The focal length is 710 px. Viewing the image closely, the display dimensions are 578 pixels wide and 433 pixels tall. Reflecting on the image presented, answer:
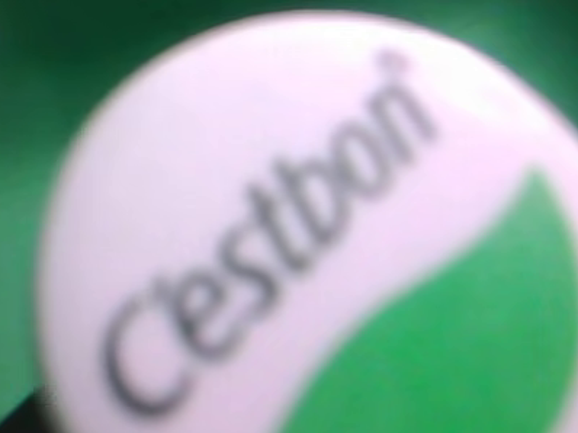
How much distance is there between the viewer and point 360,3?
0.425 metres

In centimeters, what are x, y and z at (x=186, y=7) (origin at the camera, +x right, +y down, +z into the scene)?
(-6.1, -12.4, 41.7)

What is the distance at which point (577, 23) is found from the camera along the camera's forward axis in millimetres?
428

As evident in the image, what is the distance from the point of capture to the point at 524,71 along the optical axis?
1.365 feet

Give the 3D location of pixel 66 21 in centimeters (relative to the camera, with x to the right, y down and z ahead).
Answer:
(-13.1, -11.5, 40.9)

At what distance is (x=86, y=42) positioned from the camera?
1.330 ft

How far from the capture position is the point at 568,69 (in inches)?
16.46

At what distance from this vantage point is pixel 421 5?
426 mm

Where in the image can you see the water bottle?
[352, 286]

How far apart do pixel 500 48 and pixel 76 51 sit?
0.806ft

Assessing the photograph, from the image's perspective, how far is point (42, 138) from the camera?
0.386 metres

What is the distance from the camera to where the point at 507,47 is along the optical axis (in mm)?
420

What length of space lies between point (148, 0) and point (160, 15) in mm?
12
